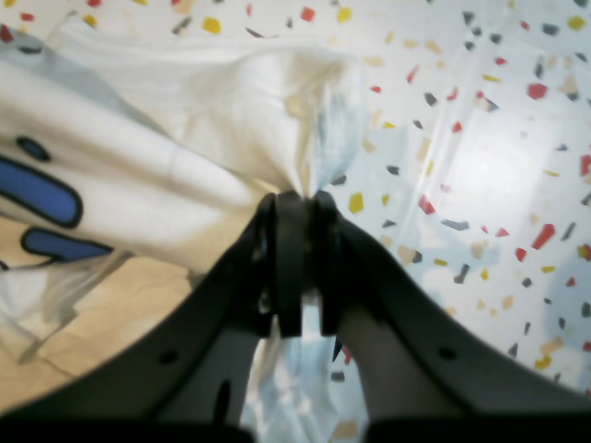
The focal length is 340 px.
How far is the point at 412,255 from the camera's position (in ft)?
0.760

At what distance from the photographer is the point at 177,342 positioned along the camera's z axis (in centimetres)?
6.1

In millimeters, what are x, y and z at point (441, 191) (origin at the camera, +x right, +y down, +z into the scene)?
(101, -21, 231)

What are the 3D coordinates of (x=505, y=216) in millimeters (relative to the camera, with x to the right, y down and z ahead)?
(146, -3, 231)

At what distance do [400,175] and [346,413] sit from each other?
0.167 metres

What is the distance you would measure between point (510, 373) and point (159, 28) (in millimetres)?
269

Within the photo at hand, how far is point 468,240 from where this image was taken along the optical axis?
0.757 feet

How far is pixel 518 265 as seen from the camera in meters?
0.231

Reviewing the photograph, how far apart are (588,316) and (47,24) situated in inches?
16.63

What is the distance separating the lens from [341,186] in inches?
9.08

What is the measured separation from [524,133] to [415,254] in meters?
0.115

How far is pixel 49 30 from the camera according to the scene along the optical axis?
227mm

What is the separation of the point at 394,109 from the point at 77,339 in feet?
0.780

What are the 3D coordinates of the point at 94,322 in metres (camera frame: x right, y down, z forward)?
(-0.107, 0.054, 0.183)

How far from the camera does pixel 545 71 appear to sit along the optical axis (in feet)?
0.761

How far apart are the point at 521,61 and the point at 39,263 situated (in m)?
0.333

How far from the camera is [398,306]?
2.64 inches

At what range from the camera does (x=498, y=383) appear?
0.050 metres
